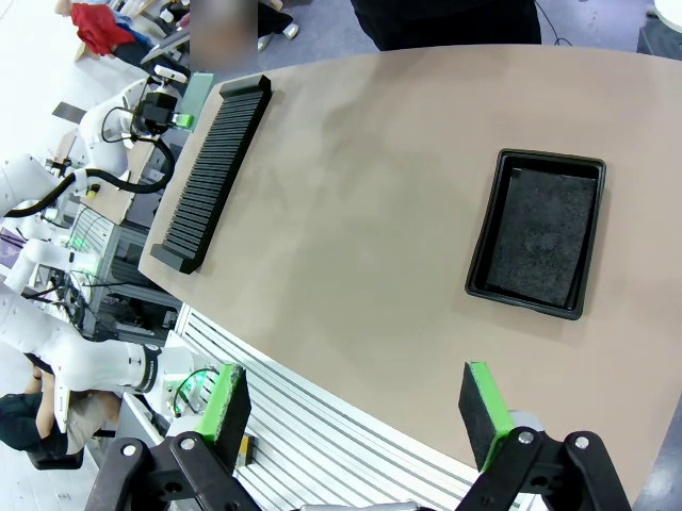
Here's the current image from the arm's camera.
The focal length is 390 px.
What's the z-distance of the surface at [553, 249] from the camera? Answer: about 16 in
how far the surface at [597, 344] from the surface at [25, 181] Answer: about 41 in
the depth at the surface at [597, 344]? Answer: about 14 in
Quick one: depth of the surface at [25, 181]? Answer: about 24 in
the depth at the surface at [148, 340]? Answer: about 83 in
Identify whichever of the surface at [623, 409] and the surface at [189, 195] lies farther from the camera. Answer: the surface at [189, 195]
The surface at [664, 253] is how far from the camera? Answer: about 13 in
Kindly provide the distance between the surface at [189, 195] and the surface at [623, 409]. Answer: about 37 in
